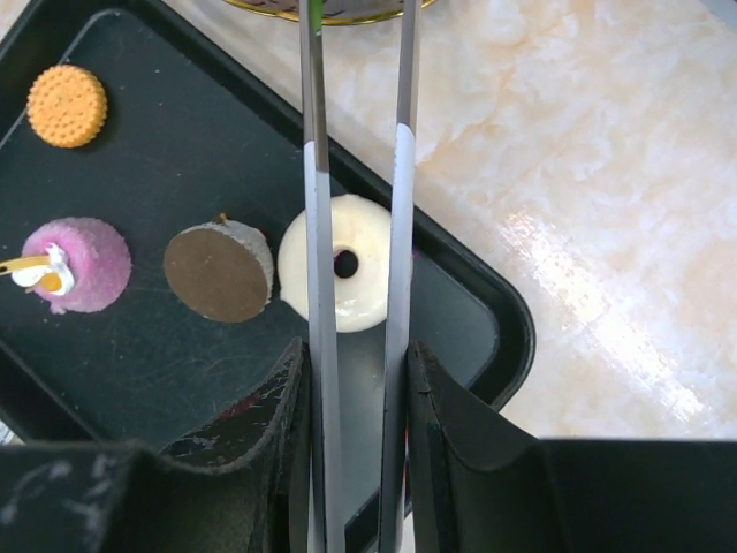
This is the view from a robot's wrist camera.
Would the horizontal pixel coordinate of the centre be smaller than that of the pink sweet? No.
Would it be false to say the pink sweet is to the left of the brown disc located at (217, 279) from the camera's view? No.
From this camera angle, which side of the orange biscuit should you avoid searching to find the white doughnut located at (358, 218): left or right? Left.
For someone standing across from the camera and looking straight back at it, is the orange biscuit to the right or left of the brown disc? Right.
